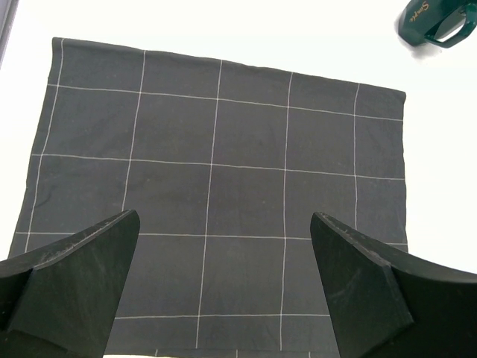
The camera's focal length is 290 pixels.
the dark grid-lined placemat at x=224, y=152 distance (gripper tips):
9 inches
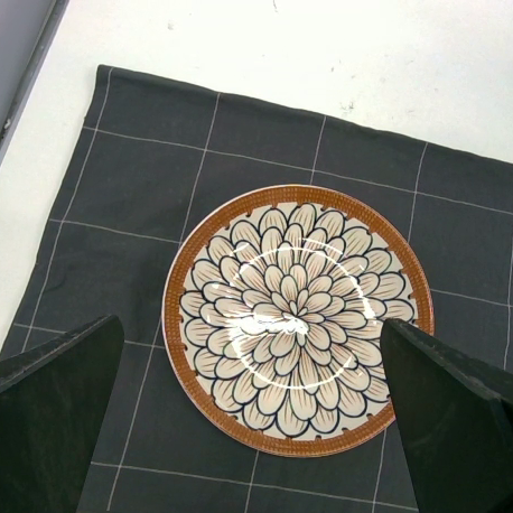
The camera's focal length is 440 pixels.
the dark grid-lined placemat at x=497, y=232 distance (gripper tips):
13 inches
